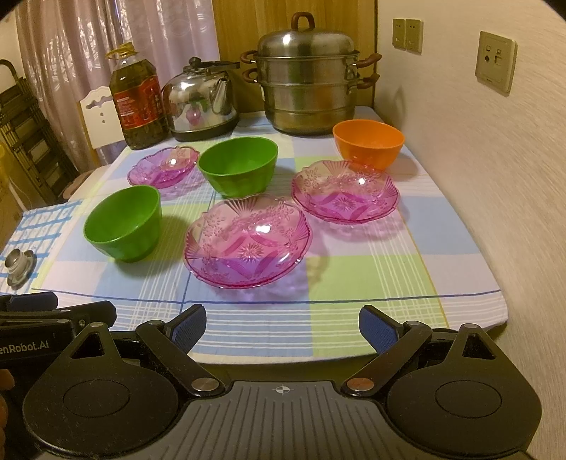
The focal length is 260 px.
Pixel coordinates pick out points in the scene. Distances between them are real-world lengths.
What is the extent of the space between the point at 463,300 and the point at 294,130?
1.795 feet

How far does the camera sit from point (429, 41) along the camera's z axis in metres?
0.364

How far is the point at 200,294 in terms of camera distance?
329 mm

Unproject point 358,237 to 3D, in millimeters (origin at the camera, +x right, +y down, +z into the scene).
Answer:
(115, -11, 376)

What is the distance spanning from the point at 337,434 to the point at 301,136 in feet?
2.267

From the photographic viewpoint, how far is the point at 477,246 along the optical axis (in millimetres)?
342

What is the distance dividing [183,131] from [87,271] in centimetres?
49.6

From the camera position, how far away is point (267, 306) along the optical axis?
12.21 inches

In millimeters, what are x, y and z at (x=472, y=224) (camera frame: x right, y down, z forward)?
(331, -36, 366)

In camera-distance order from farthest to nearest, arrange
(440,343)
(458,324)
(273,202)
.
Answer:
1. (273,202)
2. (458,324)
3. (440,343)

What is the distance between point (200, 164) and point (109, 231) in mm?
211

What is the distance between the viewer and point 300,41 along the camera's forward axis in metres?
0.476

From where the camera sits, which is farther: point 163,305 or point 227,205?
point 227,205

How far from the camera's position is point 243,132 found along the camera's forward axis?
2.292 feet

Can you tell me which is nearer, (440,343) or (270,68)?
(440,343)

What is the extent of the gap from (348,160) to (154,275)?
0.404m

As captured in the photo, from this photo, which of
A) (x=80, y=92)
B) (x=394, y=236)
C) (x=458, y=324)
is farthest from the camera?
(x=80, y=92)

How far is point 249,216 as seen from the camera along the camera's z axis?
418 millimetres

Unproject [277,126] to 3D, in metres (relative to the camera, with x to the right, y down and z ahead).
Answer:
(-0.005, -0.317, 0.660)

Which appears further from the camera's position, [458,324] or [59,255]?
[59,255]

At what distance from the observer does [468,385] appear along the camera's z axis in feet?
0.154

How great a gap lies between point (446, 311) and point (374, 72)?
788 mm

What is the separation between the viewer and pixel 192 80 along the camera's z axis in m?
0.606
